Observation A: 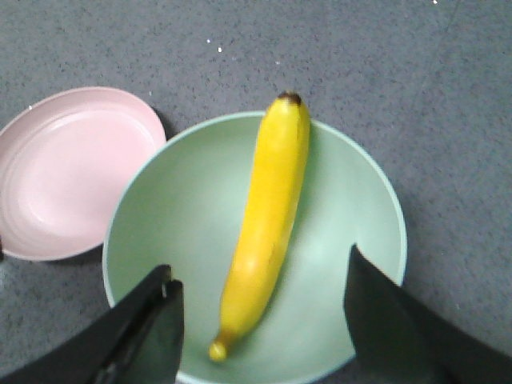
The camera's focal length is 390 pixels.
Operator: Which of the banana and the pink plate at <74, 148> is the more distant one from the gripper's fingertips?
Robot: The pink plate.
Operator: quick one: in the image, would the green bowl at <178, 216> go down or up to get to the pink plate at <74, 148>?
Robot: Up.
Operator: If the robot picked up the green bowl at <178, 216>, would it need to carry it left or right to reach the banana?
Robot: Right.
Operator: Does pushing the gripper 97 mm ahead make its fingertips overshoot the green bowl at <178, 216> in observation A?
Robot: No.
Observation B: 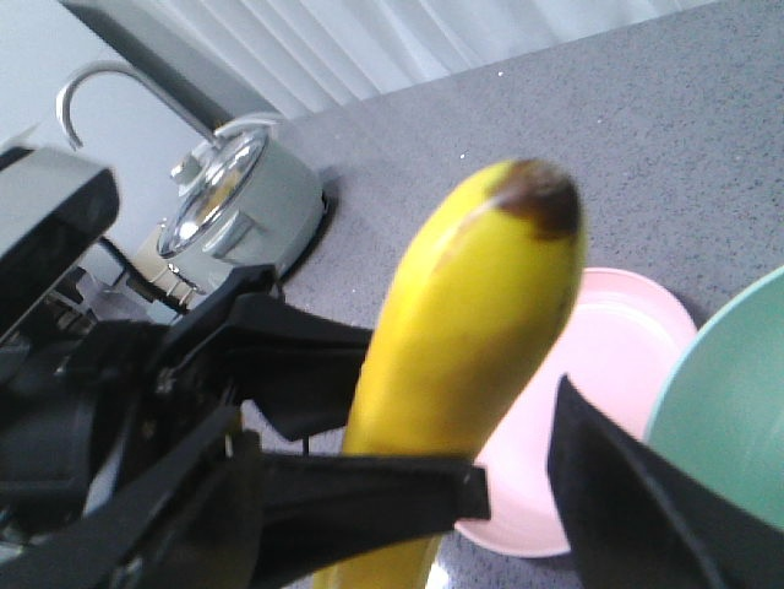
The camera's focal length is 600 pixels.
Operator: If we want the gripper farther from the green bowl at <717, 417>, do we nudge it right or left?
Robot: Left.
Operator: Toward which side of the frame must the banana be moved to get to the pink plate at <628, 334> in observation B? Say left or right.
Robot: Right.
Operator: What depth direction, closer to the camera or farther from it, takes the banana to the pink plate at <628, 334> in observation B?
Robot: Farther.
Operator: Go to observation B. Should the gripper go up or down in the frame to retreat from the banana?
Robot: Down.
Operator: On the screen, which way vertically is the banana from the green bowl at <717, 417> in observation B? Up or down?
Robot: Up.
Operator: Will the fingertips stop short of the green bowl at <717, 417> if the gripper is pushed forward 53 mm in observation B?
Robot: Yes.
